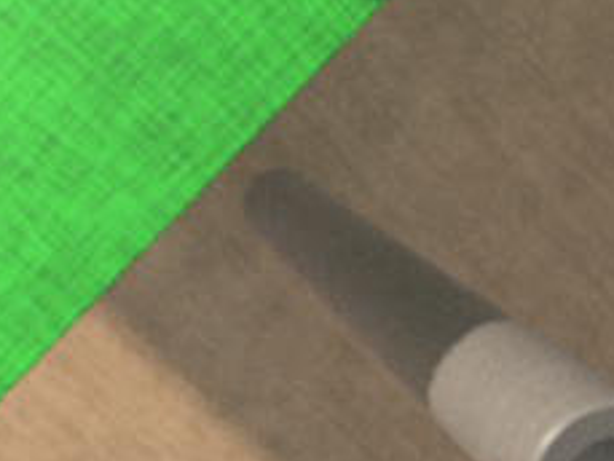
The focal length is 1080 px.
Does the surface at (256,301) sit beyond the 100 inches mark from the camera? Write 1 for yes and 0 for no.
0
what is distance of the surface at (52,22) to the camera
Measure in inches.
19.8 inches, roughly.
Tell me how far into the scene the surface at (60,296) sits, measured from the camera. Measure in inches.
About 21.0 inches.
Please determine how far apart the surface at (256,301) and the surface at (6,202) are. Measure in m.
About 0.866 metres.
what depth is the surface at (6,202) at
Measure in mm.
About 516 millimetres from the camera.
